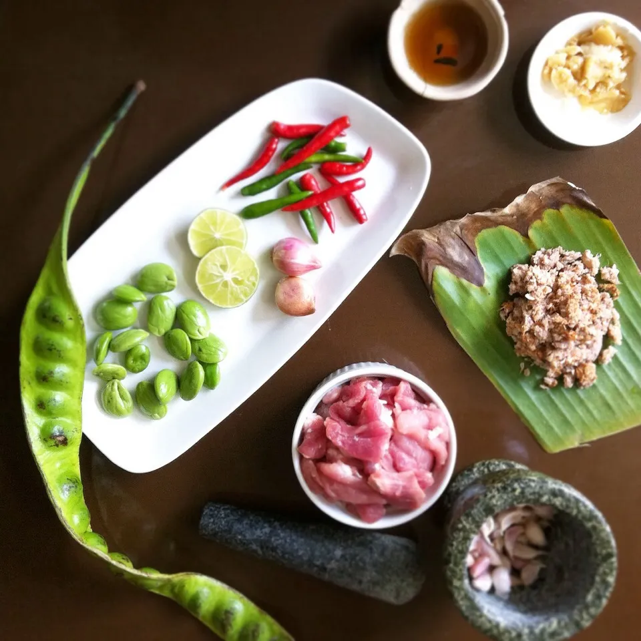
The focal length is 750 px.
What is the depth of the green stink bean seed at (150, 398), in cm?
48.5
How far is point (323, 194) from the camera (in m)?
0.480
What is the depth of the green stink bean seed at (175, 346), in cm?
47.8
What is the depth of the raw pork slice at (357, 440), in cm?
44.8
